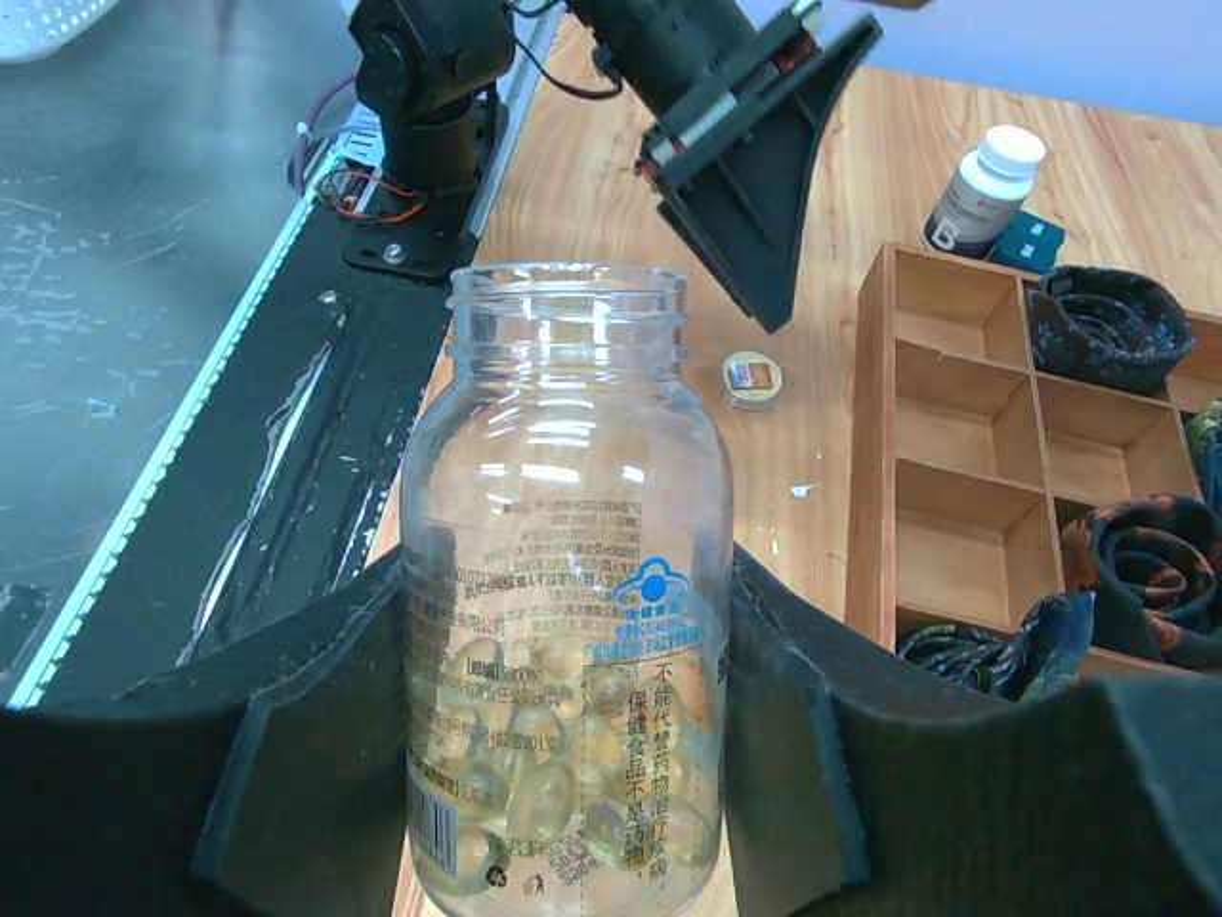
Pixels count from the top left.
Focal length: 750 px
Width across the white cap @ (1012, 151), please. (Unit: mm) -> Somewhere near 38 millimetres.
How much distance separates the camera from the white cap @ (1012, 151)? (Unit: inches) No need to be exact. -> Roughly 19 inches.
